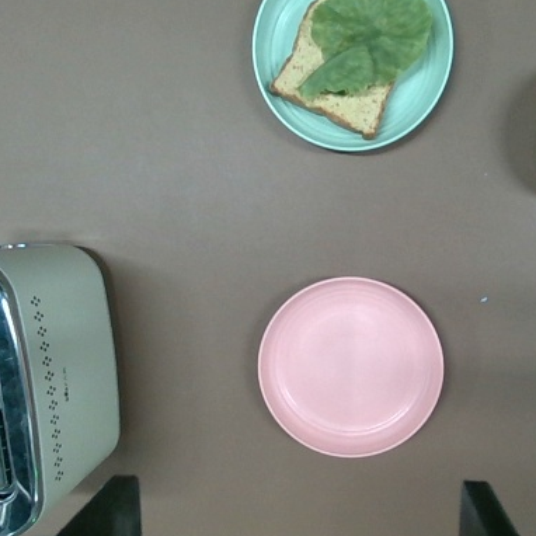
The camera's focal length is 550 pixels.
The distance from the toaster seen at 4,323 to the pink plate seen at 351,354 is 0.330 m.
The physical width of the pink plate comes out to 0.199 m.
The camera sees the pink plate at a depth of 0.599 m.
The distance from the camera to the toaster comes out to 0.436 m.
